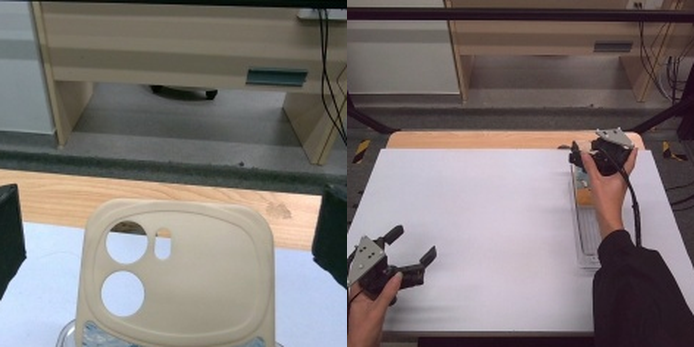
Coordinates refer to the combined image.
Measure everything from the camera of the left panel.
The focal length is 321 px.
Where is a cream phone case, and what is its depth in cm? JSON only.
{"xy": [175, 284], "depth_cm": 13.1}
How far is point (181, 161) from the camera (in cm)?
146.6
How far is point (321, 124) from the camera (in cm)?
138.4
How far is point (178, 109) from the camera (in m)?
1.86
